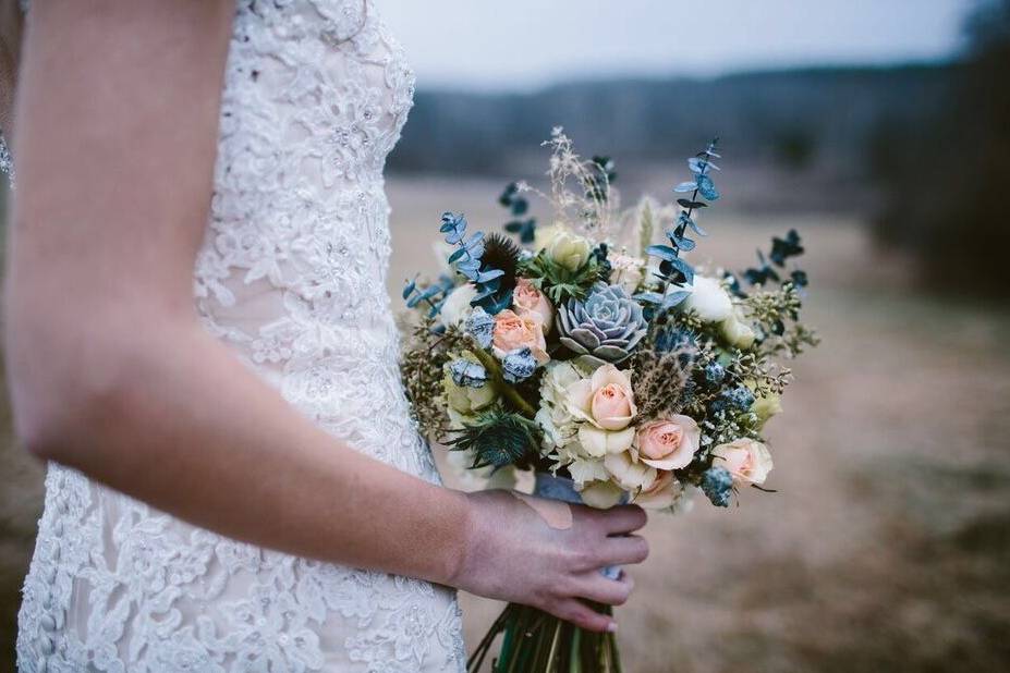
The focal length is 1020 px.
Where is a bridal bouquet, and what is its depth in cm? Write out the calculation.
Position in the image: (603, 364)
Edges: (524, 669), (690, 159)
Apparent size = √((690 - 524)² + (669 - 159)²) = 536 px
Real size ≈ 34.7 cm
Depth = focal length · real size / apparent size = 1020 · 34.7 / 536 = 66.0 cm
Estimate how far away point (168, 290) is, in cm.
44.5
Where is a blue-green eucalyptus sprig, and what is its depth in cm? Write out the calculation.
Position in the image: (678, 234)
Edges: (660, 308), (715, 138)
Apparent size = √((715 - 660)² + (308 - 138)²) = 179 px
Real size ≈ 11.0 cm
Depth = focal length · real size / apparent size = 1020 · 11.0 / 179 = 62.7 cm
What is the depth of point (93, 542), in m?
0.577
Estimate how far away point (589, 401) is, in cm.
63.2
